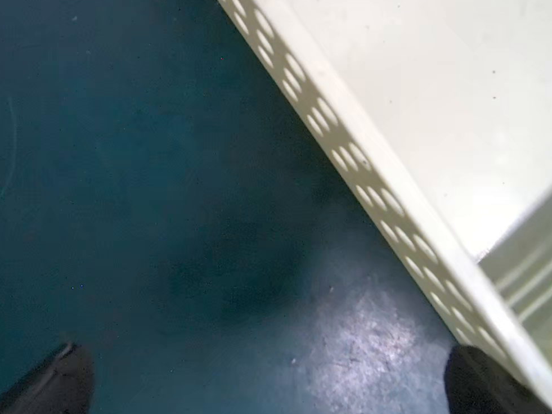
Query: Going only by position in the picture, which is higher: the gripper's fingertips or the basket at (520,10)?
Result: the basket at (520,10)
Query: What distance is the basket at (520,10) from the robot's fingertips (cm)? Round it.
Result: 16 centimetres
